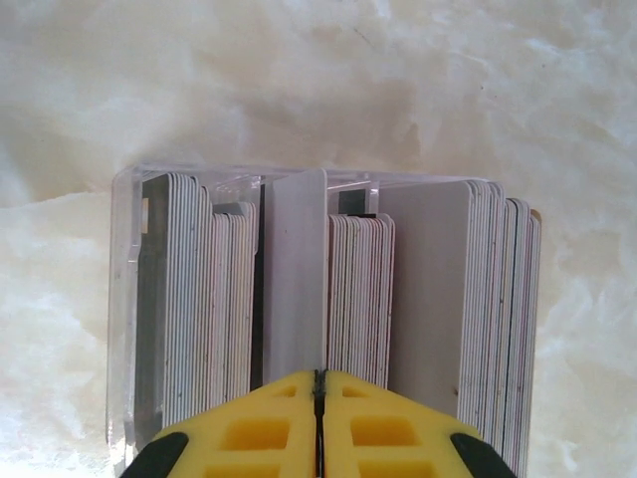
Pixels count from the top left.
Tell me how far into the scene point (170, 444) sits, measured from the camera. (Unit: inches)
About 2.4 inches from the camera.
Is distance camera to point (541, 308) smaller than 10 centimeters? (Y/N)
N
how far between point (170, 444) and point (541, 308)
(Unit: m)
Roughly 0.186 meters in a straight line.
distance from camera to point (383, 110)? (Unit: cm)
Around 17.0 centimeters.
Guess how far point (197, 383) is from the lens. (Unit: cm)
Point (197, 383) sits about 10.1 centimeters away.
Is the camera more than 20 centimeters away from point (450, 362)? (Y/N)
N
